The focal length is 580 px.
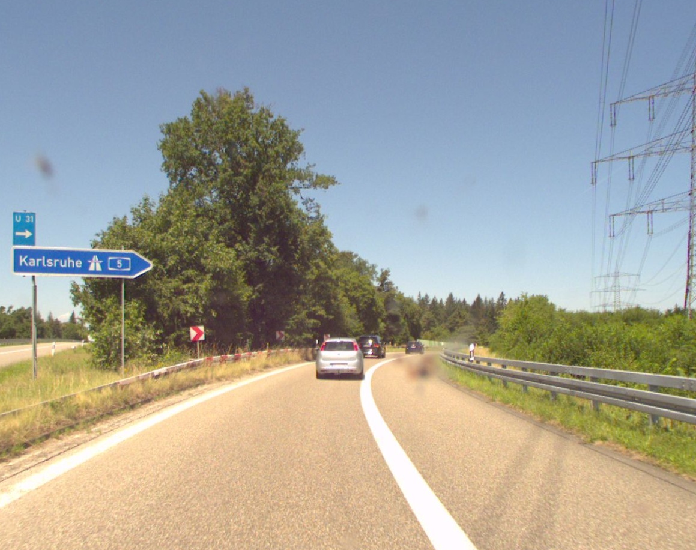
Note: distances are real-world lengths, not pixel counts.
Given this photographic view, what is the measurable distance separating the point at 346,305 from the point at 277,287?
3579 centimetres

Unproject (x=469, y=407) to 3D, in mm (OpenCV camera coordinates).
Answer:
(2469, 2756, 12313)

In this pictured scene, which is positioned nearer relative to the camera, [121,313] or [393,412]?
[393,412]

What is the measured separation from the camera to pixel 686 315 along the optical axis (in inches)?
1666

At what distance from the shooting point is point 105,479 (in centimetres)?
548

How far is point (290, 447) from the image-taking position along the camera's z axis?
7469mm

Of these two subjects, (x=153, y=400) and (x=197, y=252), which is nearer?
(x=153, y=400)

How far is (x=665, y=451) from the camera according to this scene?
737cm

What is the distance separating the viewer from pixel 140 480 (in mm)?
5515

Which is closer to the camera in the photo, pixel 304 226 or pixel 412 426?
pixel 412 426

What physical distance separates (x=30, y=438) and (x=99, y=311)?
558 inches

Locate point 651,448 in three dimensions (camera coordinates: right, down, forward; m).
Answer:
(3.72, 2.16, 7.57)

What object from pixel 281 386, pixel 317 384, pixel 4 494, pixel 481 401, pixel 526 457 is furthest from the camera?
pixel 317 384

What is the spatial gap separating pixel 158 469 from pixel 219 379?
480 inches

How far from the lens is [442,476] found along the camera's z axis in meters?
6.24

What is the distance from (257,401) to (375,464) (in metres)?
6.25

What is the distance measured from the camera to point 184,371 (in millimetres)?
15732

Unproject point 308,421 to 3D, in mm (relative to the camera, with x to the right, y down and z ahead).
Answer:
(-715, 2466, 9708)

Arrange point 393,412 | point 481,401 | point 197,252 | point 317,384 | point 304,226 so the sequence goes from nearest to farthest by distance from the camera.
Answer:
point 393,412, point 481,401, point 317,384, point 197,252, point 304,226

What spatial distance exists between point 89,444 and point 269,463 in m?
2.60

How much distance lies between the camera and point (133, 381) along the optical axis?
12.4 m

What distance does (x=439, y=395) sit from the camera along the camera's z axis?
48.3 ft

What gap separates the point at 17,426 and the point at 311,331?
5588 cm
